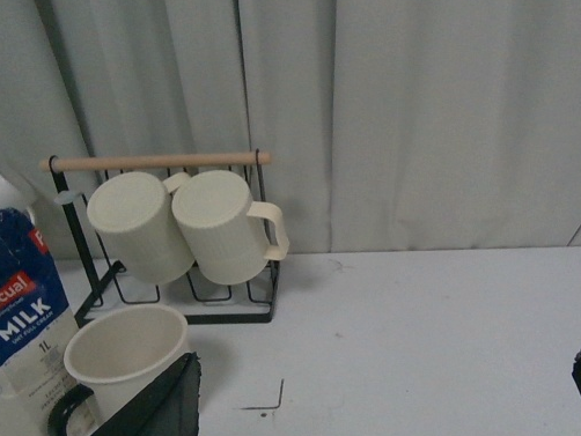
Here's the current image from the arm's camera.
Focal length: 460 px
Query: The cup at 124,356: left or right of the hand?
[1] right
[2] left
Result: [2] left
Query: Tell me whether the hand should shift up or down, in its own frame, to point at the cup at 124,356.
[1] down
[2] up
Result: [1] down
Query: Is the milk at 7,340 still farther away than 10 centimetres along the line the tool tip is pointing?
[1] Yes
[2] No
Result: [1] Yes
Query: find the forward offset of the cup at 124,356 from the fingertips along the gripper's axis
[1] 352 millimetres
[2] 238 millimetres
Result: [2] 238 millimetres
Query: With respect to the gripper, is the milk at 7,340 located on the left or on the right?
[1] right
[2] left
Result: [2] left
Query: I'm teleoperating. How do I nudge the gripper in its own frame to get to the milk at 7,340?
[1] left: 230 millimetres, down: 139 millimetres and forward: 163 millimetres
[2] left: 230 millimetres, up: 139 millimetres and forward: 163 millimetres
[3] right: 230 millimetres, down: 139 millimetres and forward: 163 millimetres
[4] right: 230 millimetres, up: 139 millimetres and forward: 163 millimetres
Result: [1] left: 230 millimetres, down: 139 millimetres and forward: 163 millimetres
